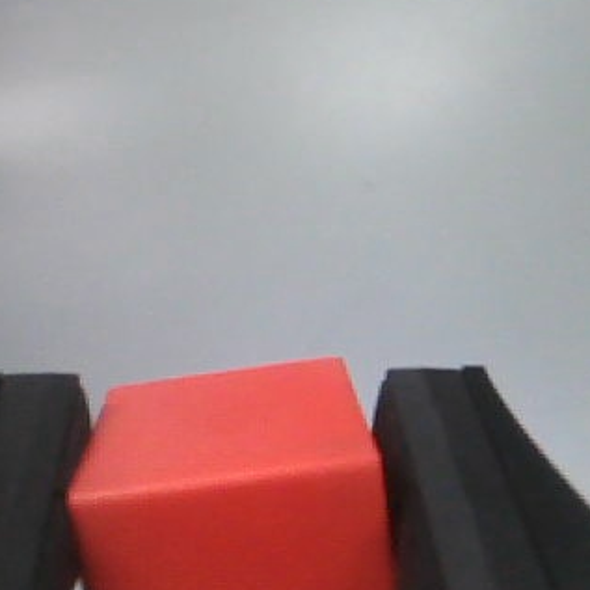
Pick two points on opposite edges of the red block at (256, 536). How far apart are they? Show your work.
True size ≈ 3.7 cm
Opposite edges: (82, 558), (385, 520)
Size in pixels = √((385 - 82)² + (558 - 520)²) = 305 px
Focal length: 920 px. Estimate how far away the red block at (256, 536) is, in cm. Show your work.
Distance from the camera = focal length × true size / size in pixels = 920 × 3.7 / 305 = 11.2 cm
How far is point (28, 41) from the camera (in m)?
1.561
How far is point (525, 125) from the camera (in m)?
1.434
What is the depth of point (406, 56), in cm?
151.8
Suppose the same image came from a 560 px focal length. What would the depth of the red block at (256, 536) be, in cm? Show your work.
Distance from the camera = focal length × true size / size in pixels = 560 × 3.7 / 305 = 6.8 cm
